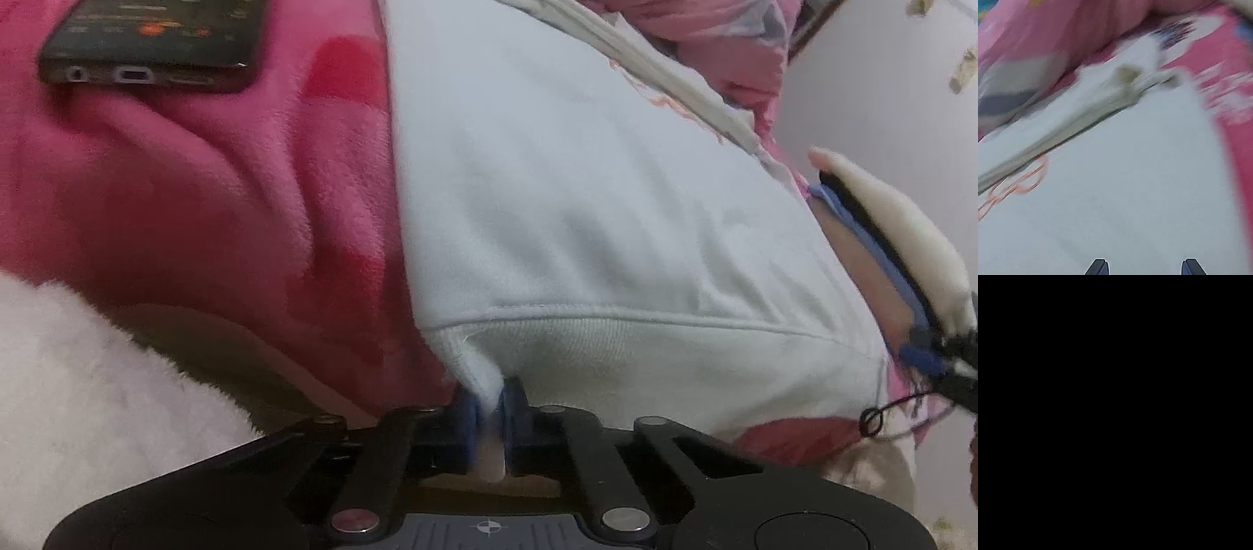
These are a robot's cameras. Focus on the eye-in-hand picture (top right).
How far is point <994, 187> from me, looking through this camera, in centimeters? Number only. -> 44.9
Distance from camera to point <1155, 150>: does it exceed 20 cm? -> yes
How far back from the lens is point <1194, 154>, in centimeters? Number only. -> 25.4
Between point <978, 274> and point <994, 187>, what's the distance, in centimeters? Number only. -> 16.8
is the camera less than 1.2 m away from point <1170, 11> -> yes
